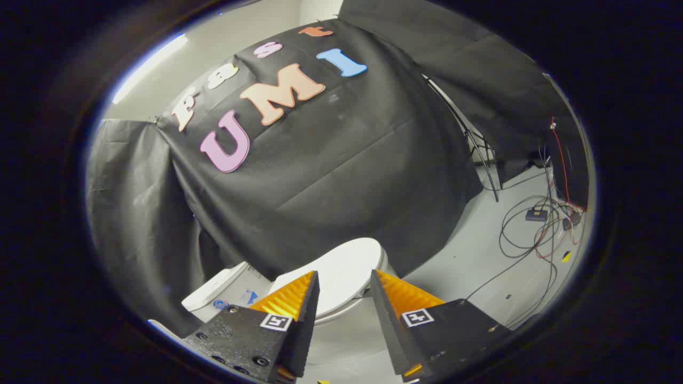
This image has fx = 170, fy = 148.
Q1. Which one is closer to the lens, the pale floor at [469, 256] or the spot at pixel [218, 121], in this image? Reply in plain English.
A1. The pale floor at [469, 256] is closer to the camera.

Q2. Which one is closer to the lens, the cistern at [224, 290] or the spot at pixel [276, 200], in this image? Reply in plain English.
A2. The cistern at [224, 290] is closer to the camera.

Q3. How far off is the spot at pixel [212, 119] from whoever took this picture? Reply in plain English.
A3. I'd say 609 millimeters.

